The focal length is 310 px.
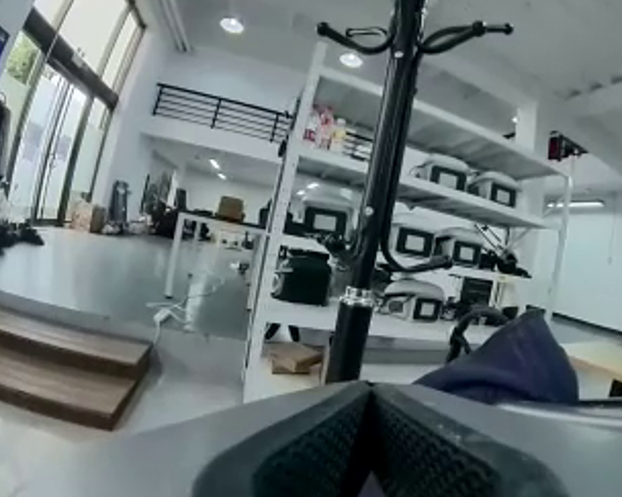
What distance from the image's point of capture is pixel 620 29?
46.29 inches

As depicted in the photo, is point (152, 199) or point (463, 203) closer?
point (463, 203)

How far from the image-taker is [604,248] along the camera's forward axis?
3.855m

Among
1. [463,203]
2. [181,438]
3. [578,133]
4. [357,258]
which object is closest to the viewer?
[181,438]

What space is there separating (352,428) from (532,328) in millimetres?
118

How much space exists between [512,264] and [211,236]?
4.386 meters

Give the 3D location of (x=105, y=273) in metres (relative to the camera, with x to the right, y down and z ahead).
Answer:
(-1.955, 0.241, 2.742)

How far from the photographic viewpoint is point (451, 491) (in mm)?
63

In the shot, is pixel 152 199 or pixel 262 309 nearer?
pixel 262 309

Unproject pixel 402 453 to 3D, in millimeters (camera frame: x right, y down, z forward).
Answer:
(26, 64, 83)

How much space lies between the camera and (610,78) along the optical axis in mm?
1680

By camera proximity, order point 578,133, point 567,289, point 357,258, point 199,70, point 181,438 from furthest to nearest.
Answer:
point 199,70, point 567,289, point 578,133, point 357,258, point 181,438

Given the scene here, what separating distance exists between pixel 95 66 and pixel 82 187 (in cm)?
206.3

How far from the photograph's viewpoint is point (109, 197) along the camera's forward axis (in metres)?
5.426

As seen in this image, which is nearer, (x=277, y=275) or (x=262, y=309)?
(x=262, y=309)

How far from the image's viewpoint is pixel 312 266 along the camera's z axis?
1661 millimetres

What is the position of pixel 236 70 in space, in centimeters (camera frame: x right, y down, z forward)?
(-163.9, -365.7, 587.9)

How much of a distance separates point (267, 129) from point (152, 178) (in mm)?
2441

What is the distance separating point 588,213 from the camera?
422.8cm

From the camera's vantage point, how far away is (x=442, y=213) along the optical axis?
84.56 inches

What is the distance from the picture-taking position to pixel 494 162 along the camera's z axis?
190.5cm

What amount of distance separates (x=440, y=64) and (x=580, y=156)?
405.2 centimetres
